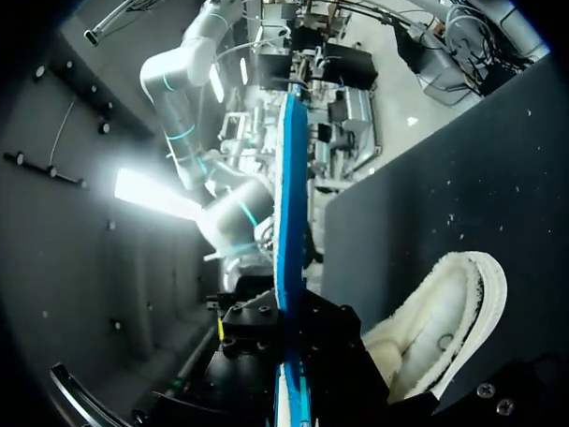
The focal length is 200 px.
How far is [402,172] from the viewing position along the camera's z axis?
25.3 cm

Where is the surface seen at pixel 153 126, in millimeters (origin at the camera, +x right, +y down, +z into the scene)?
(-1813, -1209, 2115)

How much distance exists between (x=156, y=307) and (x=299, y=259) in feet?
12.944

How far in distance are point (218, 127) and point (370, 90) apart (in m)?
3.854

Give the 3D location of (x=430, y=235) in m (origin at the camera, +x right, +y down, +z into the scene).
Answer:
(0.172, 0.025, 0.188)

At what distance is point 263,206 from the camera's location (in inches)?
15.22

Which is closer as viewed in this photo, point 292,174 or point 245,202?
point 292,174

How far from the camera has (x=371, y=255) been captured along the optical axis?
341 millimetres

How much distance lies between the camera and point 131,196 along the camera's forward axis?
1.544 meters

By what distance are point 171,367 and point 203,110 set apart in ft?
18.042

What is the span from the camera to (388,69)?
1.257 m

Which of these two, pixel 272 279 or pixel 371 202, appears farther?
pixel 371 202

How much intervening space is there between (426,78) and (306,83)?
1614 mm

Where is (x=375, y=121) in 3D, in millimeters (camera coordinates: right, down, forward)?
(884, -910, 1641)

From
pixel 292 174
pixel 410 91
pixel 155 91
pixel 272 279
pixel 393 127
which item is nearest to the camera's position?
pixel 292 174

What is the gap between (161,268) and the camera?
3046 millimetres

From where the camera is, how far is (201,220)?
367mm

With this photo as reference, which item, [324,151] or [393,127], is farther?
[324,151]

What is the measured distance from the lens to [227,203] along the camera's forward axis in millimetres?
371

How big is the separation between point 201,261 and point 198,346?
2.213 m

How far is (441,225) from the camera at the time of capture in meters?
0.169

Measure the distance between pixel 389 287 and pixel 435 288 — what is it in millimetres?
143

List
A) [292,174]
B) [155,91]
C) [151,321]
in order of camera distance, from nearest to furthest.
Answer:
1. [292,174]
2. [155,91]
3. [151,321]
